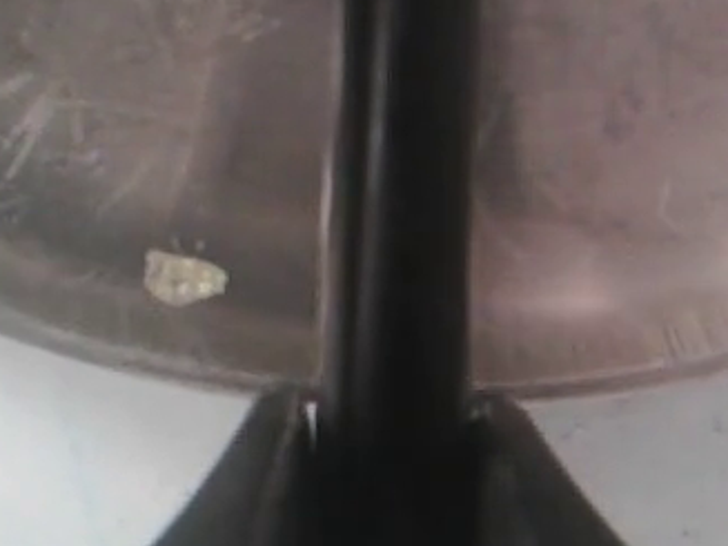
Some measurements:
Which is closest to the camera between the point at column 513, row 462 and the point at column 510, row 237?
A: the point at column 510, row 237
B: the point at column 513, row 462
Answer: B
In terms of distance to the camera, which is greater: the black handle located at column 399, row 215 or the point at column 513, row 246?
A: the point at column 513, row 246
B: the black handle located at column 399, row 215
Answer: A
Which is at a greater distance from the camera, the point at column 508, row 540 or the point at column 56, row 480?
A: the point at column 56, row 480
B: the point at column 508, row 540
Answer: A
Find the depth of the point at column 577, row 286.
A: 67 mm
B: 137 mm
C: 281 mm
Answer: B
camera to the point at column 689, row 241 distance pls
A: 352 mm
B: 135 mm
C: 570 mm
D: 218 mm
Answer: B
how far the point at column 513, row 246 from the black handle located at column 399, row 215
A: 106 mm
B: 13 mm
C: 53 mm
D: 26 mm
Answer: D
